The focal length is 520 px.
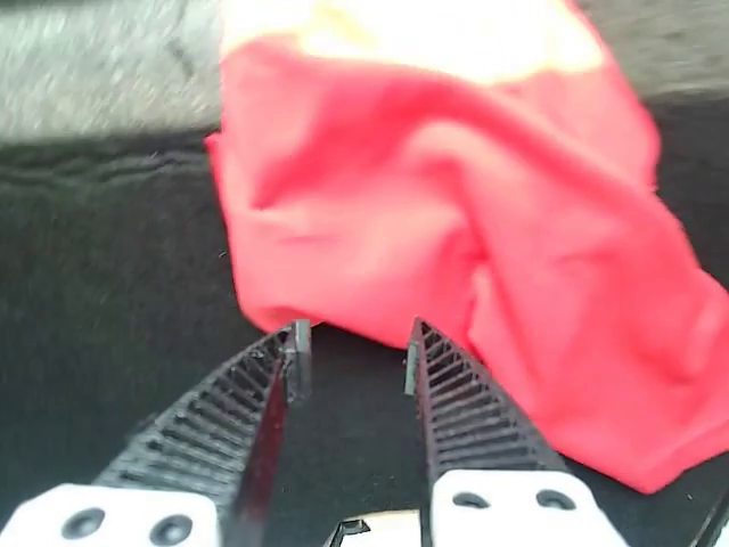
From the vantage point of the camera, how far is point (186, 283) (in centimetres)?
26.4

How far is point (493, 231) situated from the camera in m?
0.233

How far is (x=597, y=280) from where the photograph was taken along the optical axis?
23.4cm

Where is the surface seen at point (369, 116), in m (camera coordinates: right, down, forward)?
(0.008, -0.066, 0.228)

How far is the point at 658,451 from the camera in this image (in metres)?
0.255

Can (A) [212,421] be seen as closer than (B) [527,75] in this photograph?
Yes

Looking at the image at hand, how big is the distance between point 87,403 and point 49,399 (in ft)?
0.066

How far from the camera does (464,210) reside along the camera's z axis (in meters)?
0.236

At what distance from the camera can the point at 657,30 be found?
24.4 cm

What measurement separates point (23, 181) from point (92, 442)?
139 mm

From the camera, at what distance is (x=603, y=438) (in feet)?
0.832

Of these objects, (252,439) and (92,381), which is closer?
(252,439)

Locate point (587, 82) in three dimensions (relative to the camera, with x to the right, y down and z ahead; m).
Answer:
(0.108, -0.084, 0.239)

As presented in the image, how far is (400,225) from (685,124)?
146mm

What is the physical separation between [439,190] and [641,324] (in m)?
0.112

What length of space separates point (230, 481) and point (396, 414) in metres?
0.192

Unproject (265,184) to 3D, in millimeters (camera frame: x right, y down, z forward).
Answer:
(-39, -37, 234)

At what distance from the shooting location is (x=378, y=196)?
0.241 m

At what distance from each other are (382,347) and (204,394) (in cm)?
16.8

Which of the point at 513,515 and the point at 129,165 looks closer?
the point at 513,515

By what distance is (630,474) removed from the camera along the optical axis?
257 millimetres
